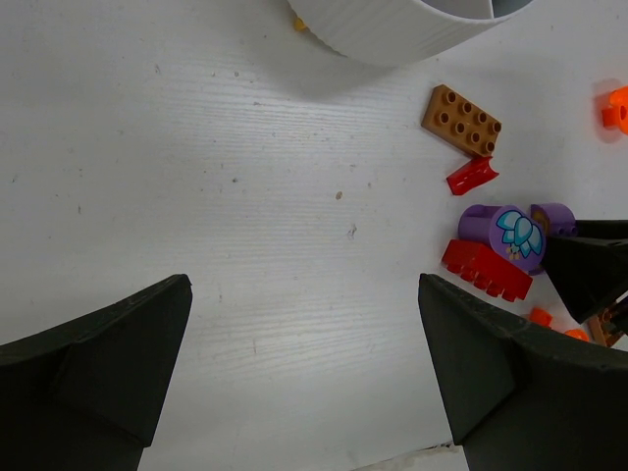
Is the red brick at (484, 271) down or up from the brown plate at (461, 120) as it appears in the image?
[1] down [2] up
[1]
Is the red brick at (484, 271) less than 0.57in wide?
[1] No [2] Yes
[1]
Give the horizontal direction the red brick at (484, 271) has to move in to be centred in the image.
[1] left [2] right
[1]
